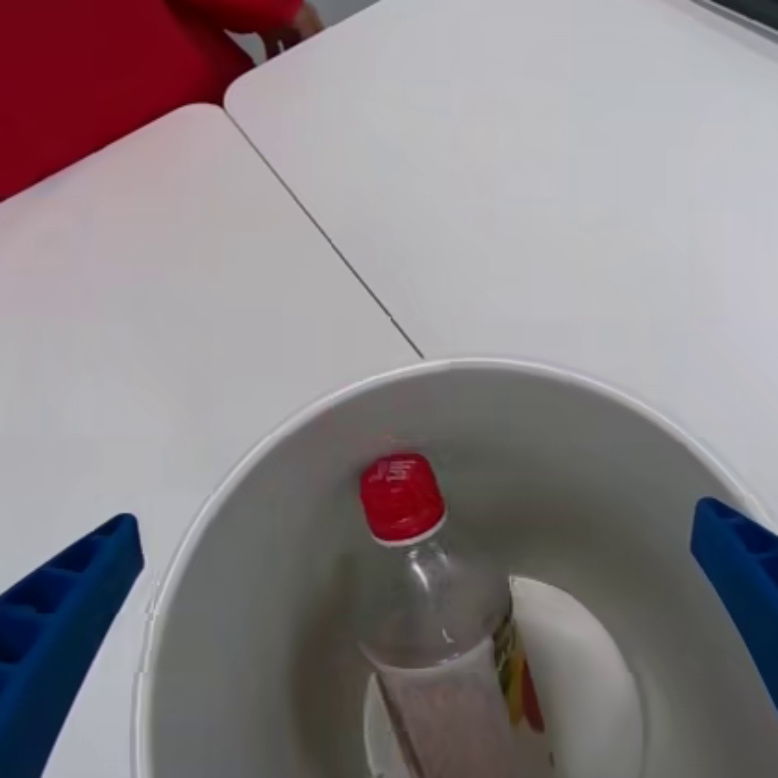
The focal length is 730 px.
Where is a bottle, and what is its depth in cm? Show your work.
Pixel: (443, 643)
Edge pixels: (383, 691), (523, 657)
Span in pixels = √((523 − 383)² + (691 − 657)²) = 144 px
True span ≈ 5.6 cm
Depth = focal length × true span / span in pixels = 730 × 5.6 / 144 = 28.4 cm
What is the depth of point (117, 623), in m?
0.459
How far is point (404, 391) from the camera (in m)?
0.275
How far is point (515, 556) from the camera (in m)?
0.393
